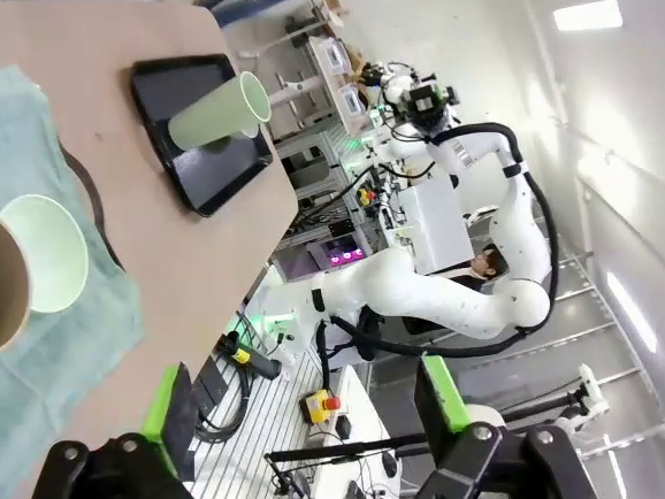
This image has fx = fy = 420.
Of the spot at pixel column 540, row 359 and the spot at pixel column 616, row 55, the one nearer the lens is the spot at pixel column 616, row 55.
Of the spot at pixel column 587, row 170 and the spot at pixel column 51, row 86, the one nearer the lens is the spot at pixel column 51, row 86.
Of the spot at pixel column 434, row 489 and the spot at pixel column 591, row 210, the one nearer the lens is the spot at pixel column 434, row 489.
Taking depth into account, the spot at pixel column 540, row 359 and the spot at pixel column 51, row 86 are 3.73 meters apart.
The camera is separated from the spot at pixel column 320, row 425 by 1.10 meters.
